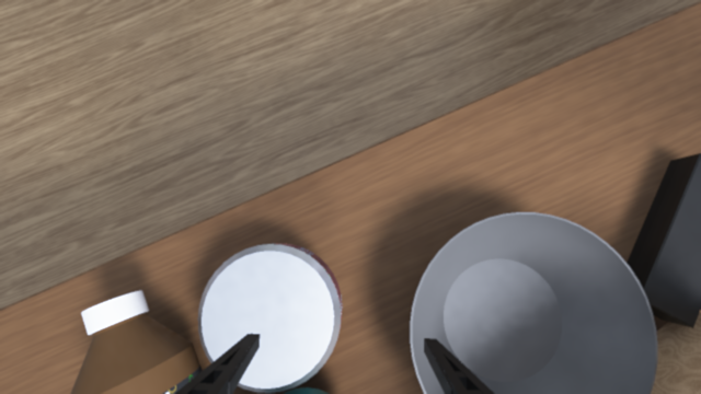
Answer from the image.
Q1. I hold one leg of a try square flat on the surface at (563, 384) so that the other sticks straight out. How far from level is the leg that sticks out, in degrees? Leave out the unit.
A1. 43

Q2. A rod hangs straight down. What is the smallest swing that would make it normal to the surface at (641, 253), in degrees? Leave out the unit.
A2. 90

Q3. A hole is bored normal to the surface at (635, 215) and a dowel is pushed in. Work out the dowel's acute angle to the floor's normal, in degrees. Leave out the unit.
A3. 0

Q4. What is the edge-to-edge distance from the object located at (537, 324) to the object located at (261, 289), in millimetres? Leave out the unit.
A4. 41

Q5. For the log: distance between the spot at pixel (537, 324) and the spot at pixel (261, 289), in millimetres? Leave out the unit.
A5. 181

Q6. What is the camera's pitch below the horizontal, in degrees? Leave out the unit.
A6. 83

